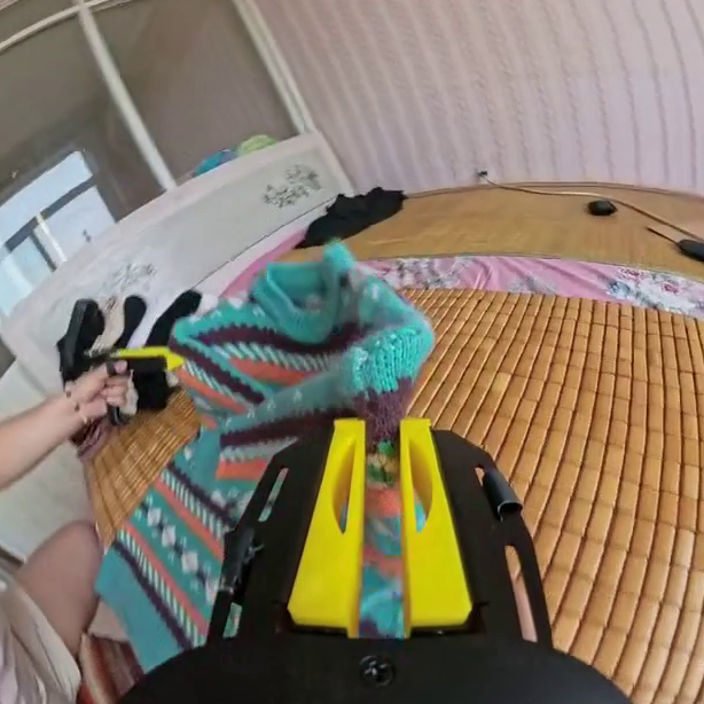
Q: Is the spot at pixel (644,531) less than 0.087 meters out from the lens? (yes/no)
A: No
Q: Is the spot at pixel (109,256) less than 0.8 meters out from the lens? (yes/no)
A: No
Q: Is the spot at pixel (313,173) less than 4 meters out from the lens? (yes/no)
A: Yes
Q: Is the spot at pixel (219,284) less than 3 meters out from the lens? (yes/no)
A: Yes
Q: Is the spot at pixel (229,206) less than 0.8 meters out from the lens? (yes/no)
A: No
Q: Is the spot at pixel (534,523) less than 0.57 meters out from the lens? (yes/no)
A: Yes
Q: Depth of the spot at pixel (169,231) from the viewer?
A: Approximately 1.28 meters
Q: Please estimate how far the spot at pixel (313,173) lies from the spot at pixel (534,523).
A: Approximately 1.92 meters
